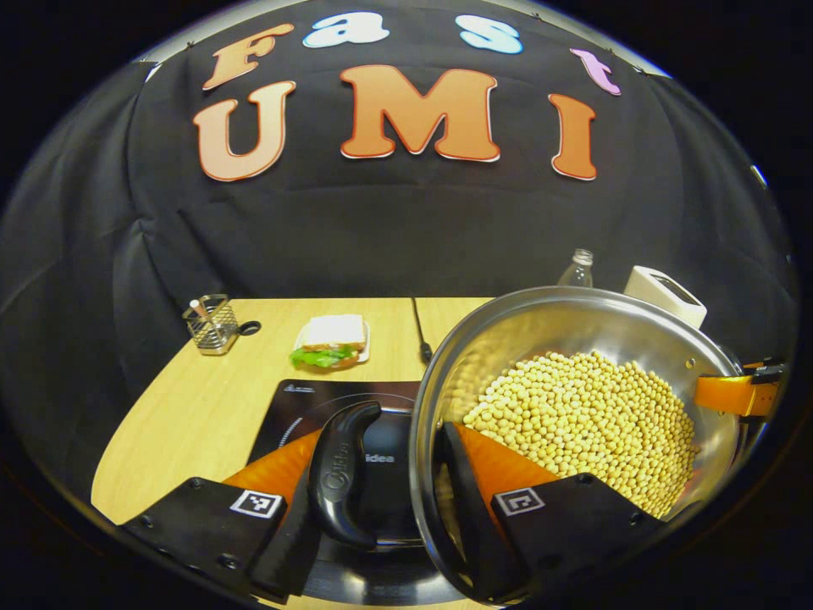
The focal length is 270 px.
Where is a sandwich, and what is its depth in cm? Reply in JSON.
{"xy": [334, 333], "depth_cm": 45.5}
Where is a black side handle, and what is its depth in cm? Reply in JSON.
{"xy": [337, 464], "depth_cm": 8.7}
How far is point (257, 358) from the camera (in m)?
0.446
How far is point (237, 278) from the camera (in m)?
0.674
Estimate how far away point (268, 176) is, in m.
0.502
